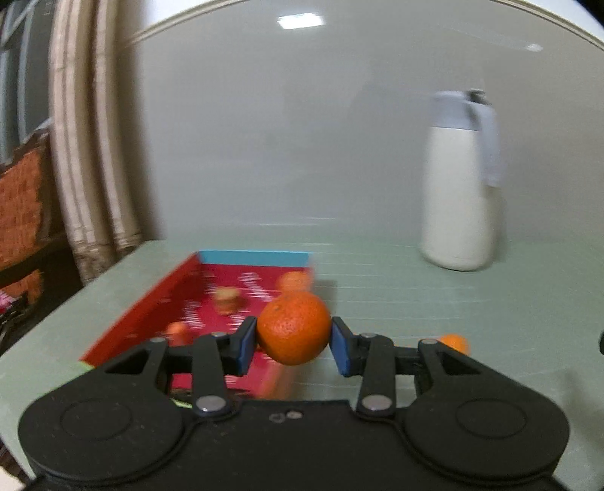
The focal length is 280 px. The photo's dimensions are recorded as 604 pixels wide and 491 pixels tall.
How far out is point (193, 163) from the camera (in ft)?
1.859

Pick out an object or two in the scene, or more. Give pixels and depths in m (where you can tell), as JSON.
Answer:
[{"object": "green checked table", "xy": [491, 302], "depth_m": 0.294}, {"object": "grey lid", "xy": [450, 111], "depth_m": 0.305}, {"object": "small orange fruit", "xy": [454, 342]}, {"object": "blue end wall", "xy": [255, 258], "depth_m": 0.363}]

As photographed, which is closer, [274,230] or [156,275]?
[156,275]

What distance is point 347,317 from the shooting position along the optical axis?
31.5 centimetres

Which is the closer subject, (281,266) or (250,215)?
(281,266)

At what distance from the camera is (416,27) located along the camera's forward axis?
358 mm

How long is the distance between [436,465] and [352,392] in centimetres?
19.3

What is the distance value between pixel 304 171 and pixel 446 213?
0.909 ft

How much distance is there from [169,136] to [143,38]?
0.296m

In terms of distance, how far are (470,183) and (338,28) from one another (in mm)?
371

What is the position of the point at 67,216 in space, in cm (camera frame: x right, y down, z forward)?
(-57.2, -9.6, 52.6)

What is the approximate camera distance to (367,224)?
0.533 metres

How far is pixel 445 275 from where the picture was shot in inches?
14.64

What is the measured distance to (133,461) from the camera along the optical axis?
0.116 feet

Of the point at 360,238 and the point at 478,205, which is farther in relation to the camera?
the point at 360,238

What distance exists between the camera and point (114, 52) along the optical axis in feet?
1.411

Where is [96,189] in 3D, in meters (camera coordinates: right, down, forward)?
(-0.464, -0.152, 0.517)

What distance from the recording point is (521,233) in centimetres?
45.3
